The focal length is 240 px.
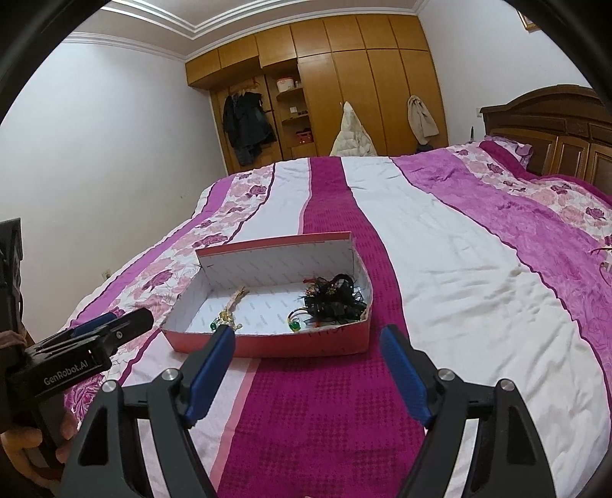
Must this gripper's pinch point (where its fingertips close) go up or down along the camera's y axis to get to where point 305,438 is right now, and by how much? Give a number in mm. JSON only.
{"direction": "down", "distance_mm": 117}

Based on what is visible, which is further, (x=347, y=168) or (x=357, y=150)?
(x=357, y=150)

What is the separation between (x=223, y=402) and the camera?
0.699 ft

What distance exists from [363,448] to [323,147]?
2676 millimetres

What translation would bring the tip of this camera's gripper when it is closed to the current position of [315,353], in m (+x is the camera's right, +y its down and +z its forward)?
(0.009, 0.060, 0.121)

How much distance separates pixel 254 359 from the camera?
0.266 m

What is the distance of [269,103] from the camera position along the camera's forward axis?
2560 millimetres

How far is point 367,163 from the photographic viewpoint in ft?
3.729

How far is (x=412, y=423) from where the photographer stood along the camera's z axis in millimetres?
158

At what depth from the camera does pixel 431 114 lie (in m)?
1.974

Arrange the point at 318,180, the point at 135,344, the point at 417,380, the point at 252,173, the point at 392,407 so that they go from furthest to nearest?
the point at 252,173 → the point at 318,180 → the point at 135,344 → the point at 392,407 → the point at 417,380

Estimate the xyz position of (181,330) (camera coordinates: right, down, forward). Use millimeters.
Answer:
(-192, 99, 315)

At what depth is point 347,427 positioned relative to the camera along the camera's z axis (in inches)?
6.76

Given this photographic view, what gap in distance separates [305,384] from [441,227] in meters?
0.462

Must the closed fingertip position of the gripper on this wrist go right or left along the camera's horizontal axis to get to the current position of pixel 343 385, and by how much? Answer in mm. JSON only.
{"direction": "right", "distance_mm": 36}

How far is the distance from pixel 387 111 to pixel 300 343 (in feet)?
8.840

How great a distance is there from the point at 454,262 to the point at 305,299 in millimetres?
265

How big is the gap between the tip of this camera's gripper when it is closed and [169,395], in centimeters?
8.5

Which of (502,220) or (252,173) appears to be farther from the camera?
(252,173)

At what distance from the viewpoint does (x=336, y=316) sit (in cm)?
29.0

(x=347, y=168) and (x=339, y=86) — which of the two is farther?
(x=339, y=86)

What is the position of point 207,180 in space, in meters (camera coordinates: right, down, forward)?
(-1.249, -1.077, 2.637)

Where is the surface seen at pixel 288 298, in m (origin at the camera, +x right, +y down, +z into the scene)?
(-0.027, 0.050, 0.362)

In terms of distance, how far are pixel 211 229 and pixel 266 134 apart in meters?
2.478

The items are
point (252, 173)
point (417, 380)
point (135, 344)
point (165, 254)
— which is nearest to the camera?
point (417, 380)

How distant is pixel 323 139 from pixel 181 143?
63.26 inches

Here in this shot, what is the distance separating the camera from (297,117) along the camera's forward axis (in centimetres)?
243.4
